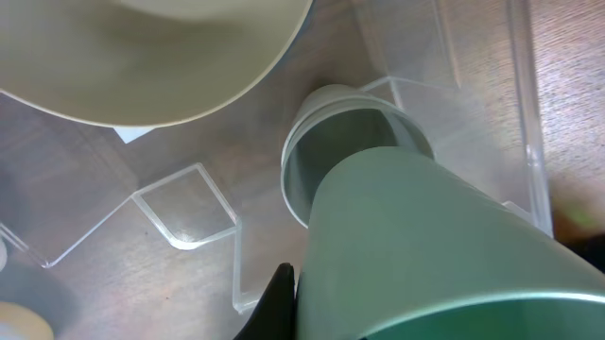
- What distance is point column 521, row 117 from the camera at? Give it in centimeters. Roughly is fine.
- Roughly 26 centimeters from the viewpoint.
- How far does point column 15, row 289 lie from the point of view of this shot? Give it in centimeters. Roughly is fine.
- 32 centimeters, roughly.
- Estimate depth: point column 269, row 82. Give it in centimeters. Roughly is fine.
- Around 24 centimeters.
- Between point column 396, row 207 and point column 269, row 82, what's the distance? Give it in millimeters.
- That's roughly 174 millimeters.
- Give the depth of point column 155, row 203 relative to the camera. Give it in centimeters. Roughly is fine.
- 28 centimeters from the camera.
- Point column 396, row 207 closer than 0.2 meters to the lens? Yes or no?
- yes
